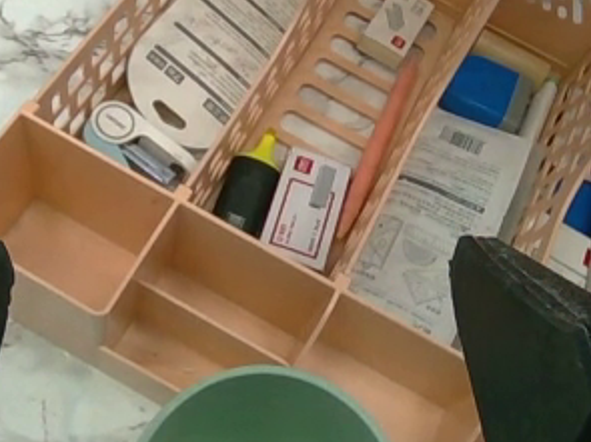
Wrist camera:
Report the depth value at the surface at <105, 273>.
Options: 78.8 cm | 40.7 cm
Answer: 40.7 cm
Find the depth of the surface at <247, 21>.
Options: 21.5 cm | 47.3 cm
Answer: 47.3 cm
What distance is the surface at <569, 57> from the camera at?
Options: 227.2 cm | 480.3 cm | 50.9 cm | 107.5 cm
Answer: 50.9 cm
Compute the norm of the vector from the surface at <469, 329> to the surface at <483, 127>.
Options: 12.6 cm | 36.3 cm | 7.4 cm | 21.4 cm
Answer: 36.3 cm
